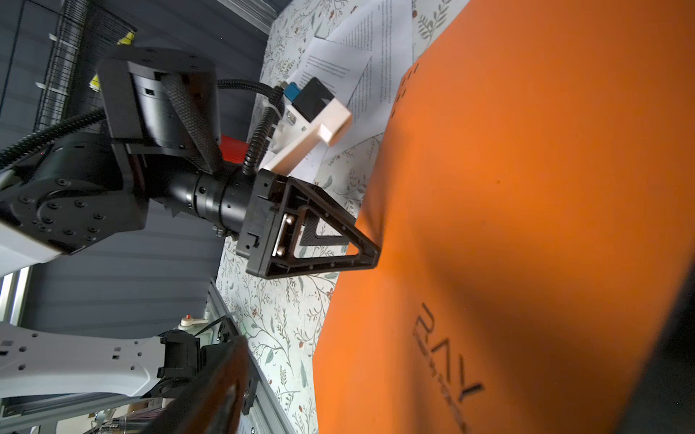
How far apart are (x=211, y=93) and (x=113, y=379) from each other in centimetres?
40.0

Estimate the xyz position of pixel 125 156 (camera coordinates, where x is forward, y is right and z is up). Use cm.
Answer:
(17.6, -15.2, 3.7)

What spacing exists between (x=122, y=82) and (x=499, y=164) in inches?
8.38

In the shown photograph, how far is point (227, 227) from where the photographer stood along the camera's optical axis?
0.683 feet

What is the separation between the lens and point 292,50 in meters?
0.530

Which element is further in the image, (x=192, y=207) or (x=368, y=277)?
(x=192, y=207)

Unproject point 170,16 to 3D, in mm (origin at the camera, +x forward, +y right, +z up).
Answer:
(587, -397, 442)

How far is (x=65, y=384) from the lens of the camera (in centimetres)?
30.3

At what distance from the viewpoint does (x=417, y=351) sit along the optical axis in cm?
9.9

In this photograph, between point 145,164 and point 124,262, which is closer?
point 145,164

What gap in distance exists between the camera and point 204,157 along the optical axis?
0.631 ft

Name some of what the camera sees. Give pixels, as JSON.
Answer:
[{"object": "cover", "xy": [527, 188]}]

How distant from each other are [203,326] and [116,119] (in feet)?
1.929

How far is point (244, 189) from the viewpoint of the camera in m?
0.200

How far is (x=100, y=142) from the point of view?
0.197m

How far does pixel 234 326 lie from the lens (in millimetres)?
530

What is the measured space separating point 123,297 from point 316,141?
706 millimetres

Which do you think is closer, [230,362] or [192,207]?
[230,362]
